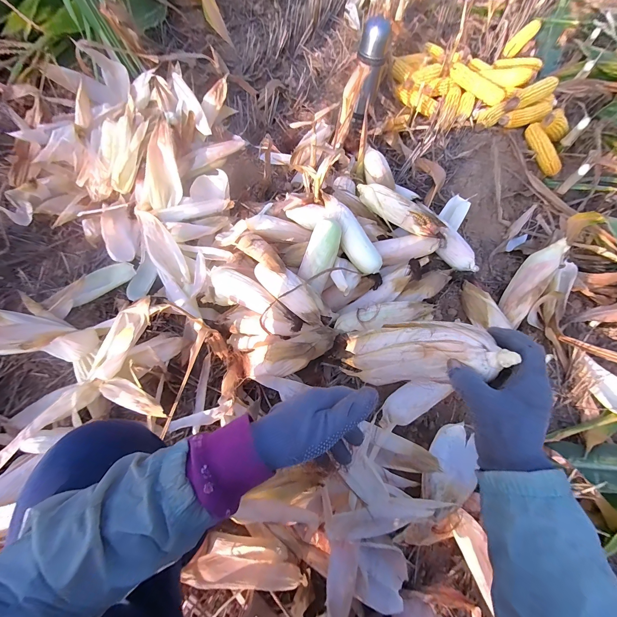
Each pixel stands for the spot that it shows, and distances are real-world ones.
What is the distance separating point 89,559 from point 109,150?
3.039ft

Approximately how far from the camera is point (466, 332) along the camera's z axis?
30.1cm

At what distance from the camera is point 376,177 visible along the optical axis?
2.658 ft

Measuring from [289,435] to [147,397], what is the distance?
1.395 feet

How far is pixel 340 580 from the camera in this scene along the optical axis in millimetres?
493

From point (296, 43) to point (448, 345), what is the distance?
1550 millimetres

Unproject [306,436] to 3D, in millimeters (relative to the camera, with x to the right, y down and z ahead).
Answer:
(-2, 110, 245)

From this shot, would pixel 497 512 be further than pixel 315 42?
No

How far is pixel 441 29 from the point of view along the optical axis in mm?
1313

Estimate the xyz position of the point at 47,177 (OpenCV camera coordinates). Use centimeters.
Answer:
(-72.7, -36.4, 79.6)

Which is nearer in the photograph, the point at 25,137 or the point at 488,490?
the point at 488,490

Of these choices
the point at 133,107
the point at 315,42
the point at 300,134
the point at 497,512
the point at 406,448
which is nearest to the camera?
the point at 497,512

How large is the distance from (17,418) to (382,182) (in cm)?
106.3

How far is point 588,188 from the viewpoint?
0.91m

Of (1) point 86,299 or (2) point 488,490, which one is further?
(1) point 86,299

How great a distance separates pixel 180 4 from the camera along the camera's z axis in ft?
3.88

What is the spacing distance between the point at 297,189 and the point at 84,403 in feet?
2.67

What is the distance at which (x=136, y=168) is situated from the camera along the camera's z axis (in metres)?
0.80

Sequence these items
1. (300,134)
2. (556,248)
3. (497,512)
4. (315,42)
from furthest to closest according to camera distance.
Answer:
(315,42) > (300,134) > (556,248) > (497,512)

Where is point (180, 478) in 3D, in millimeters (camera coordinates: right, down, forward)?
(-100, 132, 222)

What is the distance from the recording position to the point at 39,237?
2.903ft

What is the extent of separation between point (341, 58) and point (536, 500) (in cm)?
149.2

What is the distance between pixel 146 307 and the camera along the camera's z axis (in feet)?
2.19
